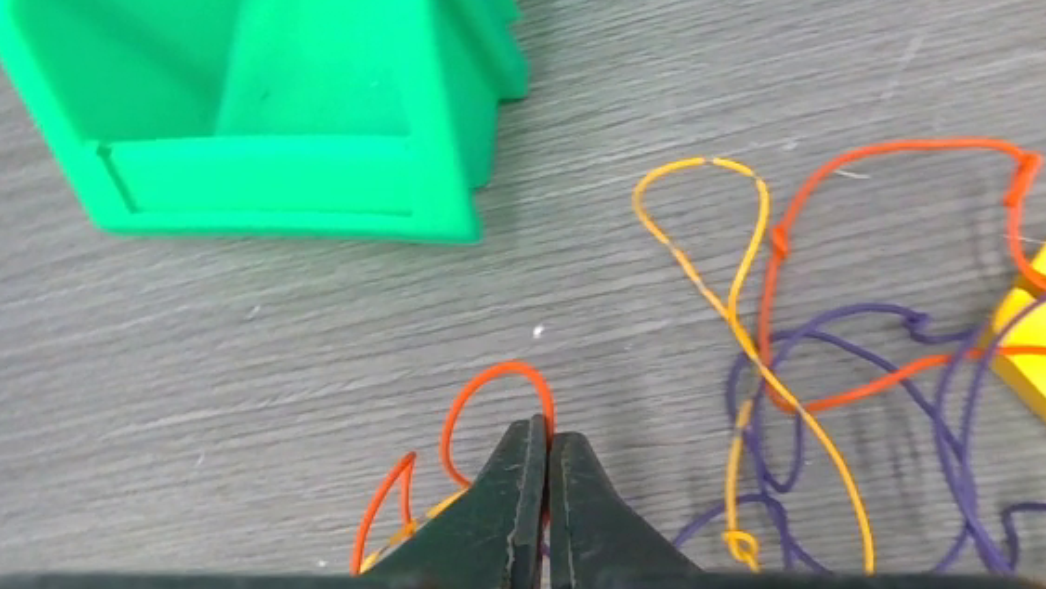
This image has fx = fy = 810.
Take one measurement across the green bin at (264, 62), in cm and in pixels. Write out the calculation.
Physical size ≈ 13.5 cm
Edges: (8, 75), (526, 75)
Size in the image = 526 - 8 = 518 px
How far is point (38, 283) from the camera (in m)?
0.277
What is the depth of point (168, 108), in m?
0.245
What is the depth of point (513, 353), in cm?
23.0
